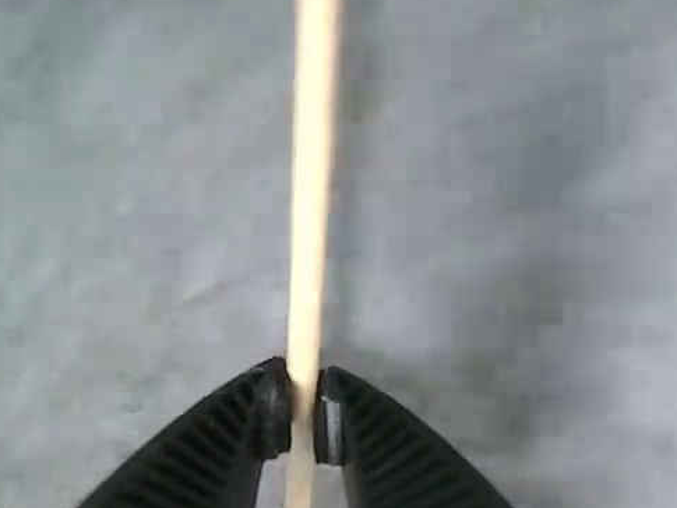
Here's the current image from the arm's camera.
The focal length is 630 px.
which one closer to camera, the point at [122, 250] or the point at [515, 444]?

the point at [122, 250]

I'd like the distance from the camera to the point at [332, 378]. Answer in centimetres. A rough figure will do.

12 centimeters

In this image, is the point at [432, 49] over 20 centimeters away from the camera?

no

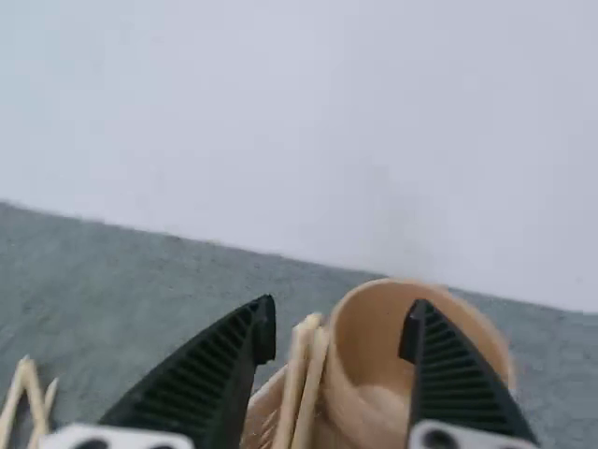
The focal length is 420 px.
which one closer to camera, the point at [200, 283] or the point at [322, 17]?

the point at [322, 17]

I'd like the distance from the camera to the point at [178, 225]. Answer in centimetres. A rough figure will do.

46 centimeters

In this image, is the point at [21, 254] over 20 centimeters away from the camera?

yes

